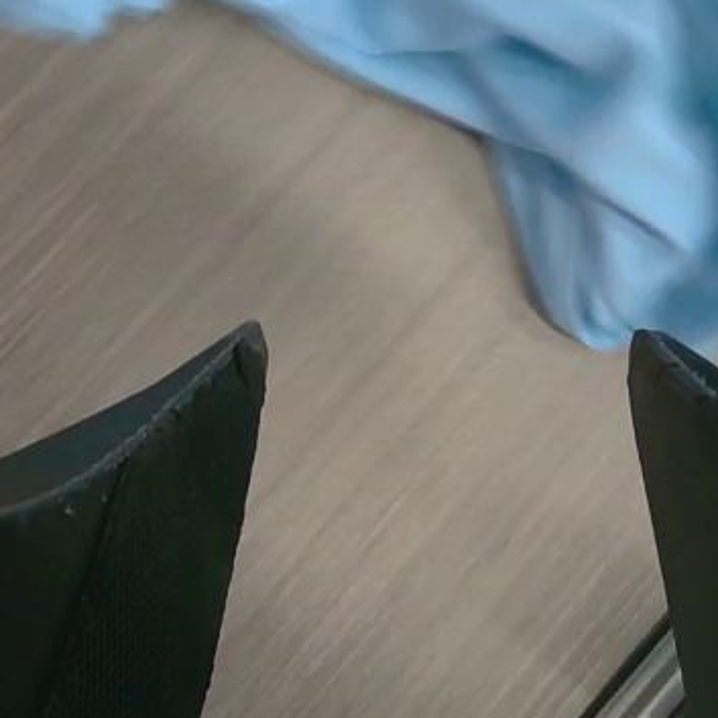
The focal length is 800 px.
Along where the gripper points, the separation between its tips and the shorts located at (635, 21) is 5.0 inches.
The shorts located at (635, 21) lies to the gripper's right.
